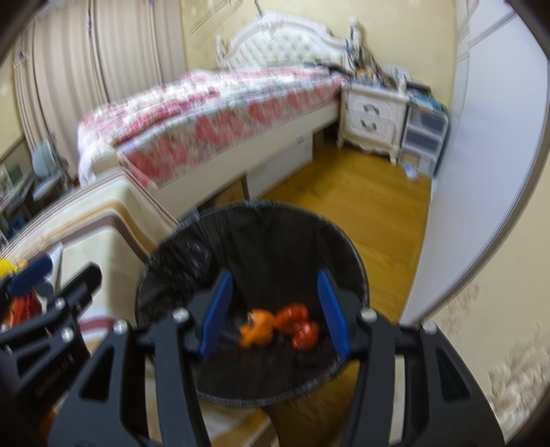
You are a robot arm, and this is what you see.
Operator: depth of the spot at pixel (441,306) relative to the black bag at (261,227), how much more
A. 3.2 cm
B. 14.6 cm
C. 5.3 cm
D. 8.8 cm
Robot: C
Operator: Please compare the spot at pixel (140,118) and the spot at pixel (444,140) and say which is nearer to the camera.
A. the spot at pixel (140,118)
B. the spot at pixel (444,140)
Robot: A
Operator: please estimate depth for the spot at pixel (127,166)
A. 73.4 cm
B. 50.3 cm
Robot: B
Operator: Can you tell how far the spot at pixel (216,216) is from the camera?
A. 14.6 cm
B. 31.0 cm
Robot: B
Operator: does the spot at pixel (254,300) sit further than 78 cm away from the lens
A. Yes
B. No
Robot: B
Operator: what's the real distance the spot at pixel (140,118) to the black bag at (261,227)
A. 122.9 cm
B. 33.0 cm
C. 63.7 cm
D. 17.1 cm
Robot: C
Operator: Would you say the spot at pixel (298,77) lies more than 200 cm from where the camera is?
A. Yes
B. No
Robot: B
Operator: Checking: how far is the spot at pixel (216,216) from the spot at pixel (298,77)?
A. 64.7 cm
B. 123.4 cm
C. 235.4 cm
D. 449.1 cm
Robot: B
